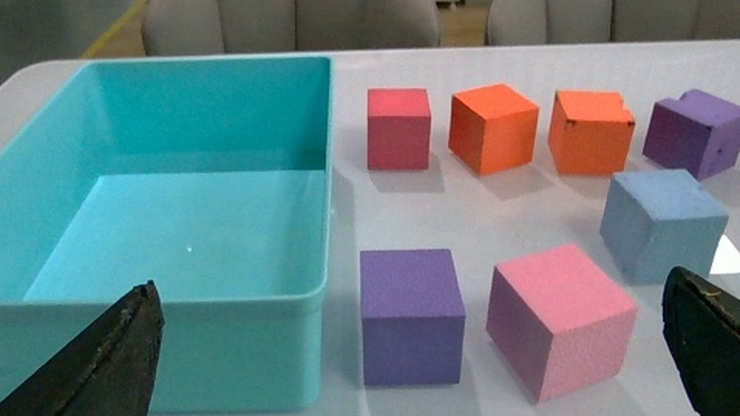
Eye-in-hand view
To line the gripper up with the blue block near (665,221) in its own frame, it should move 0.214 m right and 0.186 m down.
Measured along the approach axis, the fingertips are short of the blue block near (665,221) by 0.259 m.
